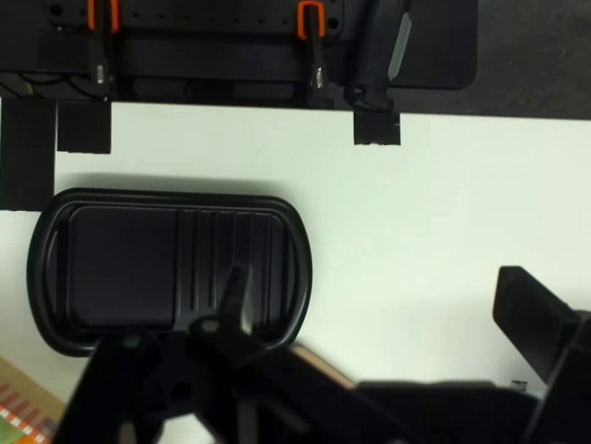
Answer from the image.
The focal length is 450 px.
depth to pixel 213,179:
0.45 m
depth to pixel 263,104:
0.50 m
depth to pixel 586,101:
1.37 m
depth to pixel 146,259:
0.44 m
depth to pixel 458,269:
0.49 m
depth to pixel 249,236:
0.45 m
